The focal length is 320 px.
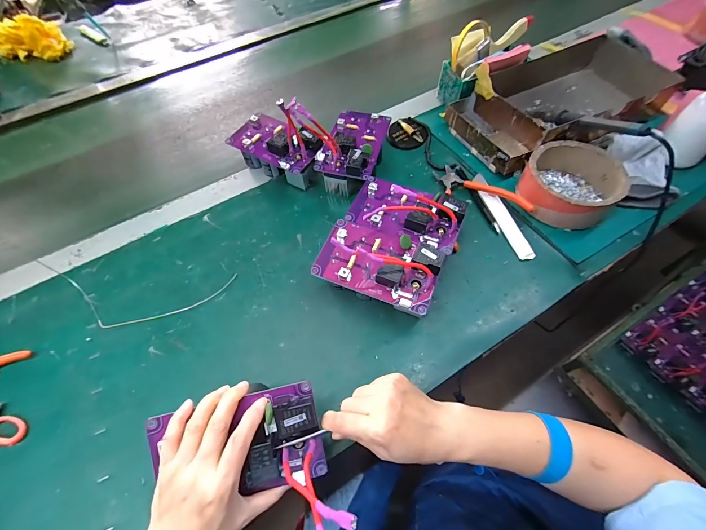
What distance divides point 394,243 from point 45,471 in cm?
43.6

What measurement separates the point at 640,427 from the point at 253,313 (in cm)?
101.9

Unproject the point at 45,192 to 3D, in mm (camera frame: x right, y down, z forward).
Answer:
(-529, -125, 549)

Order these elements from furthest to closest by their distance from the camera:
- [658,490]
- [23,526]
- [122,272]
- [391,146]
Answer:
[391,146] > [122,272] > [23,526] > [658,490]

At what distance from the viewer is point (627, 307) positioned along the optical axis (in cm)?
100.7

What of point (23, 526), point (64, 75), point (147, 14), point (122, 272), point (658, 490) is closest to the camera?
point (658, 490)

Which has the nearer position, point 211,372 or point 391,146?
point 211,372

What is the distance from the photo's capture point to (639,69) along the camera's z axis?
0.524 m

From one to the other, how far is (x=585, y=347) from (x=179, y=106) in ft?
3.938

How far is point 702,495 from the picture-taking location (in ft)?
0.798

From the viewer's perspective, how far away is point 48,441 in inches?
13.33

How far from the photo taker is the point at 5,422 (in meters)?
0.346

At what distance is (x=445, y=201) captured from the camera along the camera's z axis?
39.2 centimetres

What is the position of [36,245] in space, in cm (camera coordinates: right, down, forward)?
(-49.6, -3.1, 50.1)

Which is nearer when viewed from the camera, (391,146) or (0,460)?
(0,460)

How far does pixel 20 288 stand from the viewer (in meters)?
0.438

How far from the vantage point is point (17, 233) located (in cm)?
50.8

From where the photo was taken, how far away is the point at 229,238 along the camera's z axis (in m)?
0.468

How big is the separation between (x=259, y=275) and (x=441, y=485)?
0.400 m

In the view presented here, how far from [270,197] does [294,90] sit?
0.331m

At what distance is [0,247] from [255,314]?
43.6 cm

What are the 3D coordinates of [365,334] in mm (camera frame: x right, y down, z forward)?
(15, 84, 384)

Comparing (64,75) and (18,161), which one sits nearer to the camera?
(18,161)
